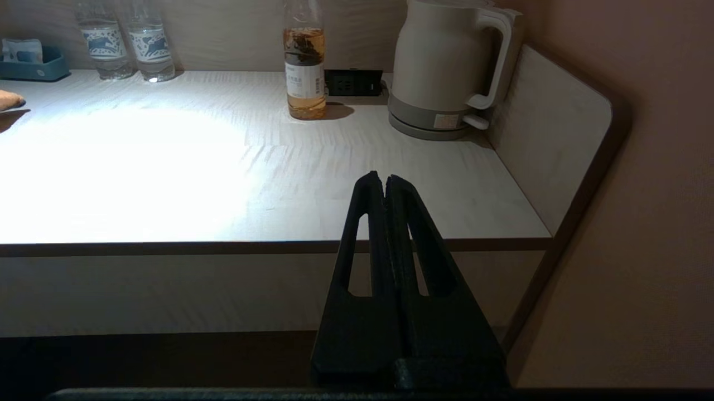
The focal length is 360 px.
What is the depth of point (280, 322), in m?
0.464
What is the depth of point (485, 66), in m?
0.505
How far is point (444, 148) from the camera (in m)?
0.538
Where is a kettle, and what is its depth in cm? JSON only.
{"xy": [442, 56], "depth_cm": 48.4}
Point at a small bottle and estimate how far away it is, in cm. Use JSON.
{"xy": [154, 62], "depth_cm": 69.0}
